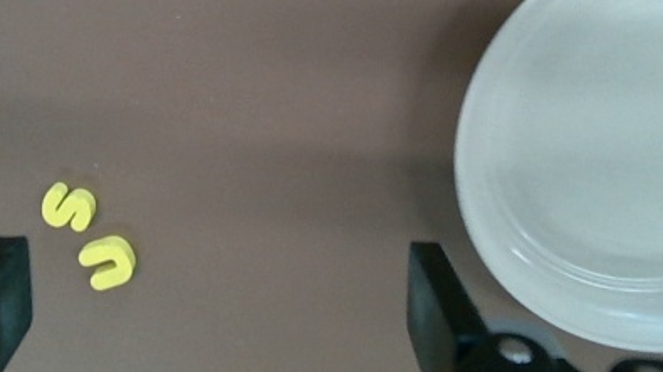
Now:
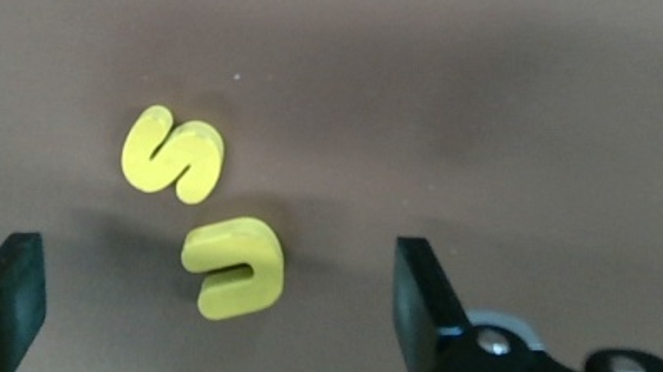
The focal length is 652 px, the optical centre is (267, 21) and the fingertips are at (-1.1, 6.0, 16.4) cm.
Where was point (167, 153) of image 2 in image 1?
[64, 206]
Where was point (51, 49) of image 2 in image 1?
[3, 158]
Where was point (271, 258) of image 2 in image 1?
[125, 256]
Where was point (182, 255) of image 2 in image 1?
[79, 258]
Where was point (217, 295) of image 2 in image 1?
[99, 278]
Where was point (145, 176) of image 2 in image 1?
[54, 219]
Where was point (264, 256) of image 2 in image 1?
[121, 255]
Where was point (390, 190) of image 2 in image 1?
[185, 216]
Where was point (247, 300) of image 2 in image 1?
[115, 279]
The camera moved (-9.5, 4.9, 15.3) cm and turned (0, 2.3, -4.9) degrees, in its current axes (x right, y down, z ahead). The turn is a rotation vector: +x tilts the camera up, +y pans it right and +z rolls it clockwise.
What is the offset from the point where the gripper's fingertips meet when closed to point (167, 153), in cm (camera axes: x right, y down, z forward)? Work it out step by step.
Match in image 1: (64, 206)
Lens distortion: small
With the camera's turn undone = (64, 206) rotated by (0, -2.3, 4.9) degrees = (20, 189)
Parallax in x = 20 - 167 = -147 px
Pixels from centre = 20 - 267 = -247 px
Depth = (focal length * move right - pixels from centre * move ahead) / parallax = (652 * (-9.5) - (-247) * 15.3) / (-147) = (-6194 - (-3779.1)) / (-147) = -2414.9 / (-147) = 16.4 cm
Right of the camera = (x - centre x) * depth / focal length = (167 - 267) * 16.4 / 652 = -2.5 cm
Down from the camera = (y - centre y) * depth / focal length = (153 - 21) * 16.4 / 652 = 3.3 cm
From the fingertips = (right, down, depth) - fingertips = (-2.5, 3.3, 16.4) - (-1.1, 6.0, 16.4) = (-1.4, -2.7, 0.0) cm
Between the fingers? no
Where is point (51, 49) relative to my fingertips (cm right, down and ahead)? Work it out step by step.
Match in image 1: (3, 158)
Lens distortion: small
With the camera's turn undone = (3, 158) rotated by (0, -2.3, 4.9) degrees = (-39, 136)
Parallax in x = -39 - 51 = -90 px
Pixels from centre = -39 - 267 = -306 px
Depth = (focal length * move right - pixels from centre * move ahead) / parallax = (652 * (-9.5) - (-306) * 15.3) / (-90) = (-6194 - (-4681.8)) / (-90) = -1512.2 / (-90) = 16.8 cm
Right of the camera = (x - centre x) * depth / focal length = (51 - 267) * 16.8 / 652 = -5.6 cm
Down from the camera = (y - centre y) * depth / focal length = (49 - 21) * 16.8 / 652 = 0.7 cm
From the fingertips = (right, down, depth) - fingertips = (-5.6, 0.7, 16.8) - (-1.1, 6.0, 16.4) = (-4.5, -5.3, 0.4) cm
Between the fingers? no
